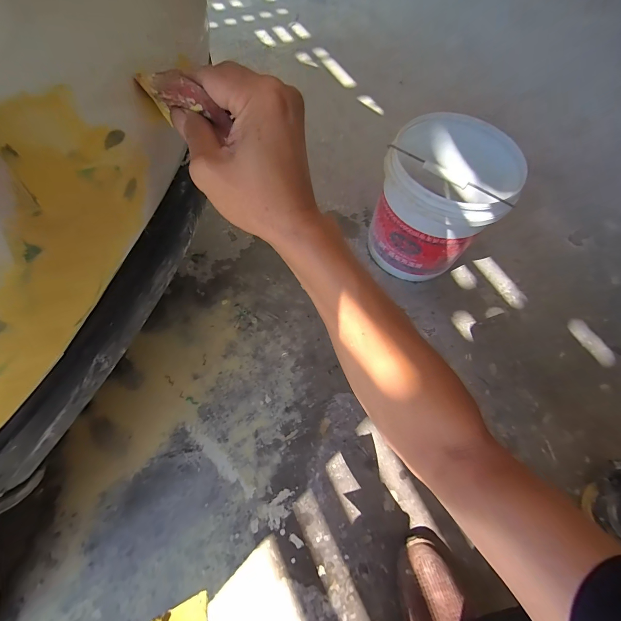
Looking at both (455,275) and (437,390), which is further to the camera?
(455,275)

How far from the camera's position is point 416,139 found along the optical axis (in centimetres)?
62.9

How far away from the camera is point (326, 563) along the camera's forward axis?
1.621 feet

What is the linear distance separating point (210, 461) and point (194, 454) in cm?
3.2

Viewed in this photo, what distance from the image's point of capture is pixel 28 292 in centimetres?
16.7

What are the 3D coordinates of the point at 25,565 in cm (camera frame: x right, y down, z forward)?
(-42.8, 38.2, 46.0)

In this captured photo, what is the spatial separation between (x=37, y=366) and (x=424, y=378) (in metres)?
0.287

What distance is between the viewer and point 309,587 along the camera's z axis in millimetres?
479

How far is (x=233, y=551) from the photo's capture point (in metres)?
0.493

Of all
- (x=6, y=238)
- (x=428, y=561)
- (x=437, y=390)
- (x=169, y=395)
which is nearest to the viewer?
(x=6, y=238)

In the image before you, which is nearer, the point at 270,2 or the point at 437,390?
the point at 437,390

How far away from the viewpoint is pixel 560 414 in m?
0.642

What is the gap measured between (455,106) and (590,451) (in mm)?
1073

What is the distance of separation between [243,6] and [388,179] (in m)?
1.386

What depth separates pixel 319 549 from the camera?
501 millimetres

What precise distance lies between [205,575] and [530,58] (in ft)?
6.310

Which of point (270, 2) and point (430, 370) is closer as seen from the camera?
point (430, 370)

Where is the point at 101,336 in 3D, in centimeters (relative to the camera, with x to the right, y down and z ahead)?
(-18.4, 2.3, 27.0)

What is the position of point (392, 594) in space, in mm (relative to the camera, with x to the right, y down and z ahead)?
(128, 446, 481)

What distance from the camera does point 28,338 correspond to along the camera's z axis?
0.611ft

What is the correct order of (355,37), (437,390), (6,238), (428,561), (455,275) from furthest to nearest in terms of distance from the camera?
(355,37) > (455,275) > (428,561) > (437,390) > (6,238)

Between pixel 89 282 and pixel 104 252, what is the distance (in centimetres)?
2.5

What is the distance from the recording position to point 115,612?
1.461 ft
